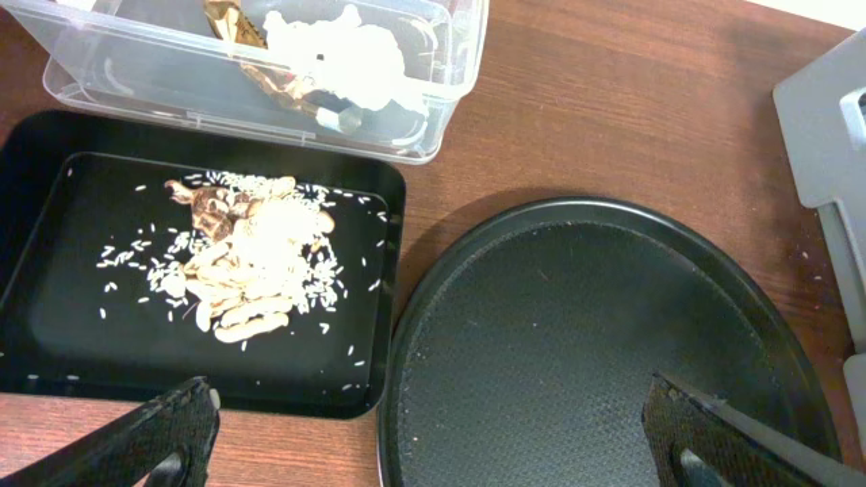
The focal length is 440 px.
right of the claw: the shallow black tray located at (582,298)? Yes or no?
Yes.
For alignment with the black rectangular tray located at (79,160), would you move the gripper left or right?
left
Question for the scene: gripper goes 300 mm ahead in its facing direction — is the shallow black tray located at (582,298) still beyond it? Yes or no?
No.
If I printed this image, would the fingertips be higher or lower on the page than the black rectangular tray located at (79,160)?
Lower.
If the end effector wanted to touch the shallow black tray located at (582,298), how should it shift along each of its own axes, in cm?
12.6 right, 13.2 down and 24.4 forward
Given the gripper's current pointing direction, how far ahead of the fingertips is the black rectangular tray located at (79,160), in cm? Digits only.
25.6
